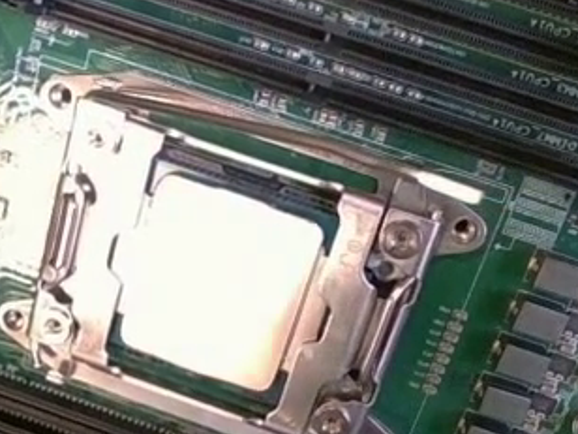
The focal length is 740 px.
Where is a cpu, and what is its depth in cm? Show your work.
Location: (220, 286)
Edges: (117, 244), (295, 313)
Size in the image = √((295 − 117)² + (313 − 244)²) = 191 px
Real size ≈ 4.3 cm
Distance = focal length × real size / size in the image = 740 × 4.3 / 191 = 16.7 cm
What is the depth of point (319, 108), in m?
0.155
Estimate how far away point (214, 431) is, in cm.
18.2
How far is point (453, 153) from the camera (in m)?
0.155
